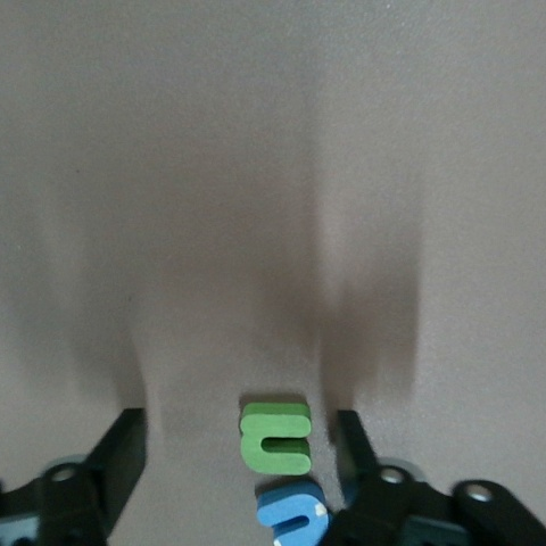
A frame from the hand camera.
Input: distance camera the table seen at x=468, y=171
In metres, please.
Output: 0.133m
Input: what depth is the green letter seen at x=275, y=436 at
In metres, please.
Output: 0.151m
Input: Is the green letter seen at x=275, y=436 small enough across to fit a 0.04m opening?
Output: yes
